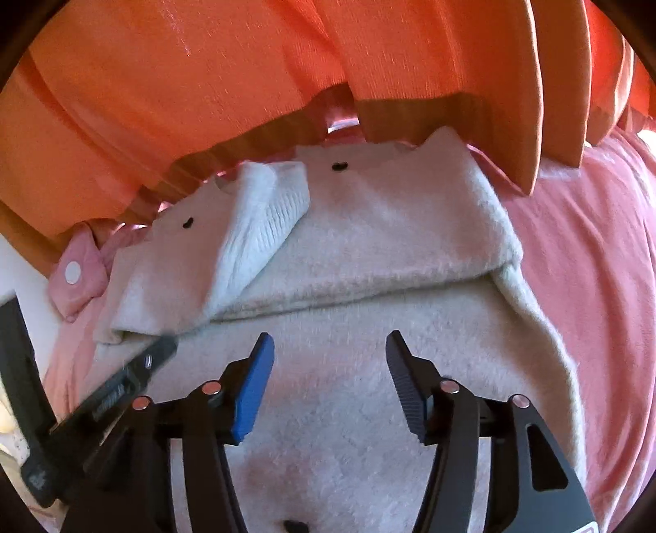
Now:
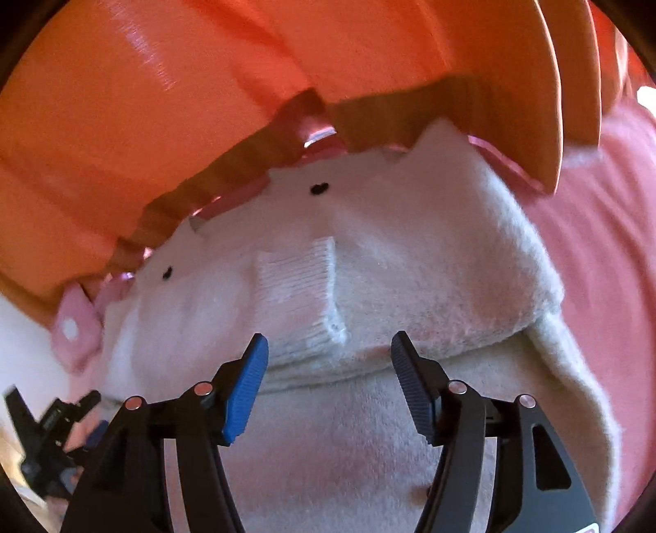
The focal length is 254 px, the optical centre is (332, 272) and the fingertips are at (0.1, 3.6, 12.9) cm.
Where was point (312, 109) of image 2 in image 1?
[340, 101]
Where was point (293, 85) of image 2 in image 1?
[330, 77]
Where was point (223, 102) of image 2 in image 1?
[269, 81]
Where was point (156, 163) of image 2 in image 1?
[197, 123]
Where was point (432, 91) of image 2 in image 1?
[446, 104]
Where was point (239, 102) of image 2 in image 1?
[282, 83]
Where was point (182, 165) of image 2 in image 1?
[220, 128]
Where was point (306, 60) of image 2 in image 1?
[347, 59]
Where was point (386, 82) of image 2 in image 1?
[408, 90]
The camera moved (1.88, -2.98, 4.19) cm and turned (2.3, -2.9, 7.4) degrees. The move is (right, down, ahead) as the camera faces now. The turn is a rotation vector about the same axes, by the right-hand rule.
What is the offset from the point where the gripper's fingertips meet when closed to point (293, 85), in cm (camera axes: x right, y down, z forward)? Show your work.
In image 1: (330, 77)
Lens distortion: too large to triangulate
Estimated depth ~ 18.8 cm
Right of the camera ~ -3.7 cm
Down from the camera ~ -17.7 cm
Offset = (right, down, depth) - fingertips = (-3.7, -17.7, 18.8) - (0.1, 3.6, 12.9) = (-3.8, -21.3, 5.9) cm
Is that point where the fingertips would close? no
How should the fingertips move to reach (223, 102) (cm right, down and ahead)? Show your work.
In image 1: (269, 81)
Lens distortion: too large to triangulate
Estimated depth ~ 17.4 cm
Right of the camera ~ -9.8 cm
Down from the camera ~ -15.3 cm
Offset = (right, down, depth) - fingertips = (-9.8, -15.3, 17.4) - (0.1, 3.6, 12.9) = (-9.9, -18.9, 4.5) cm
Is that point where the fingertips would close? no
